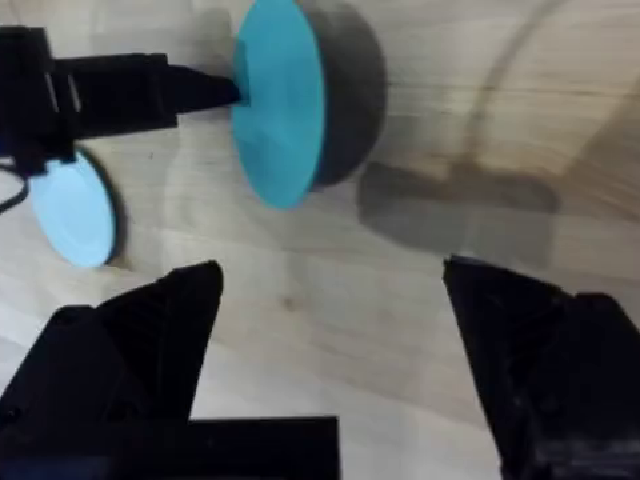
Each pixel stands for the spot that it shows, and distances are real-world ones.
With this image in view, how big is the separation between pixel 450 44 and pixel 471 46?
11 mm

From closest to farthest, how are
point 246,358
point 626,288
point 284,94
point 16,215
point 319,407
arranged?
1. point 626,288
2. point 284,94
3. point 319,407
4. point 246,358
5. point 16,215

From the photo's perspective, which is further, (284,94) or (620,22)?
(284,94)

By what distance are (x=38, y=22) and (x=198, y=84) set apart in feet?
0.74

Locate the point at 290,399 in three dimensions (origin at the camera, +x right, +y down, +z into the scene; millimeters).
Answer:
(-23, 121, 374)

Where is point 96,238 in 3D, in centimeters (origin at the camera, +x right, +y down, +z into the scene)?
(-19.5, -0.2, 43.1)

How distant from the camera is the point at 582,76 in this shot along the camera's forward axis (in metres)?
0.21

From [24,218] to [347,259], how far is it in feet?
1.22

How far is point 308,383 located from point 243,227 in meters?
0.12

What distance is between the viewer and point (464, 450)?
0.996ft

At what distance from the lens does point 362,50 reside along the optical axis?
26.4 centimetres

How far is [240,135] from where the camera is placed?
31.0 cm

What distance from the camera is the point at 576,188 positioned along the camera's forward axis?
22.9 cm

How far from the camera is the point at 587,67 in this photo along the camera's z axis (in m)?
0.21

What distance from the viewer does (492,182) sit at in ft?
0.81

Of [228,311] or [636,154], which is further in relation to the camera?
[228,311]

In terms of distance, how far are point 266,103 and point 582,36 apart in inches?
6.40

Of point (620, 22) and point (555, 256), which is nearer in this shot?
point (620, 22)

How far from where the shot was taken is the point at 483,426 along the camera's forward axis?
11.48 inches

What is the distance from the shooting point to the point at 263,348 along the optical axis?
373 millimetres

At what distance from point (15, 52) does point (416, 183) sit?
0.657ft

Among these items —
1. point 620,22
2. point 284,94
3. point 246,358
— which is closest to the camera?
point 620,22

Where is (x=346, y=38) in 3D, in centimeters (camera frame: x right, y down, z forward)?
(1.4, -11.2, 26.7)
